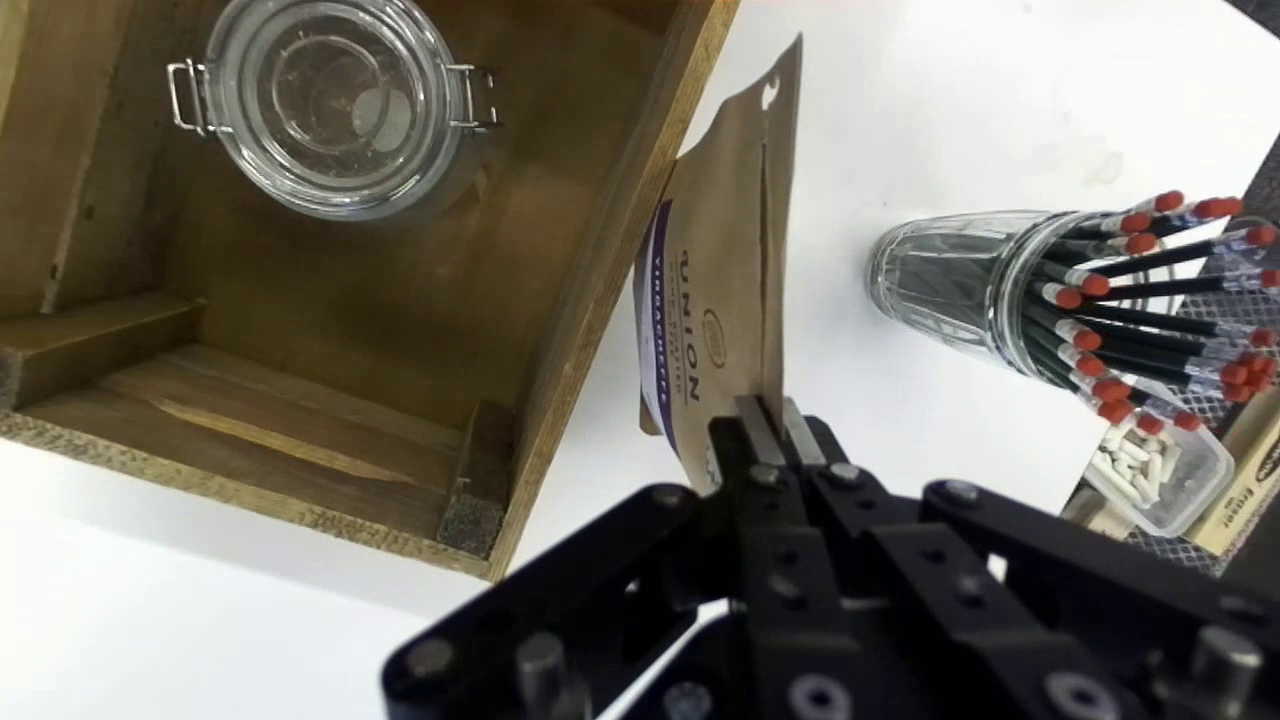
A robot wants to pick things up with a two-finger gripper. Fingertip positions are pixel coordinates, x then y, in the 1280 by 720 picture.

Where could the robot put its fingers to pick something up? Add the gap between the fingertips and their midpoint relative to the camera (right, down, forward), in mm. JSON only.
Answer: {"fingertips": [[1061, 413], [1077, 198]], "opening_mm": 88, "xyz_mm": [175, -19, 273]}

